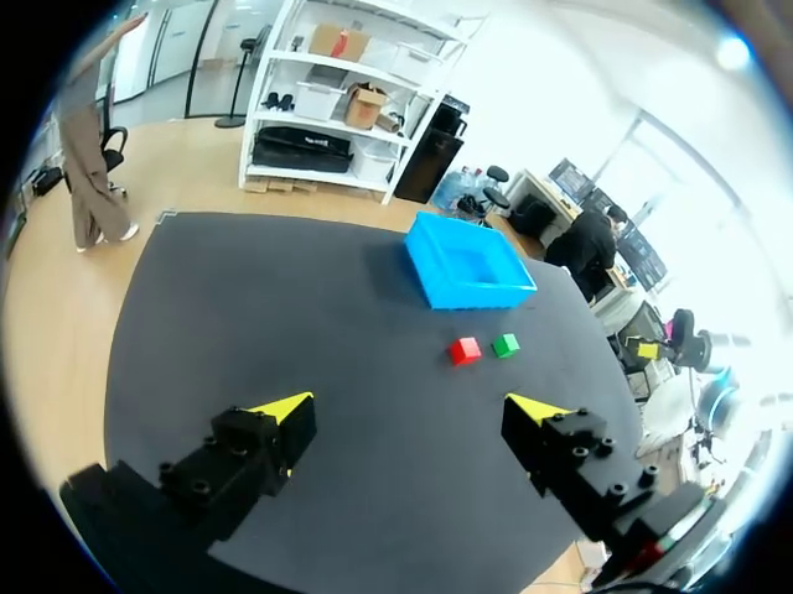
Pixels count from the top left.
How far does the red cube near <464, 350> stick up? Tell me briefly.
Its top is 2.8 cm up.
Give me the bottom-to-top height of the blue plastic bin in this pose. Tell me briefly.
Its top is 7.3 cm up.
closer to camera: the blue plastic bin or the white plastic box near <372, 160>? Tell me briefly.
That would be the blue plastic bin.
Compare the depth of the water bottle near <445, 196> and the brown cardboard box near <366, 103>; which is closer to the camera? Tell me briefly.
The brown cardboard box sits closer.
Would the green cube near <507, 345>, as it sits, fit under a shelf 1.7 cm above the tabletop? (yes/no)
No
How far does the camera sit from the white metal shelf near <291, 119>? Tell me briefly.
111.1 cm.
